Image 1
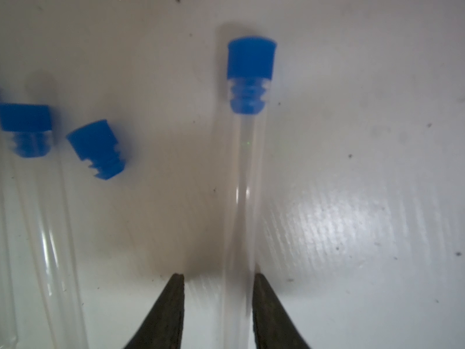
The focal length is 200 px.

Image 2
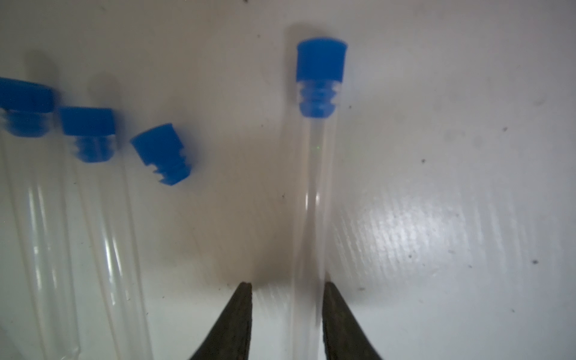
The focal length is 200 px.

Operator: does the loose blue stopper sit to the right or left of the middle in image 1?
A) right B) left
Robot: B) left
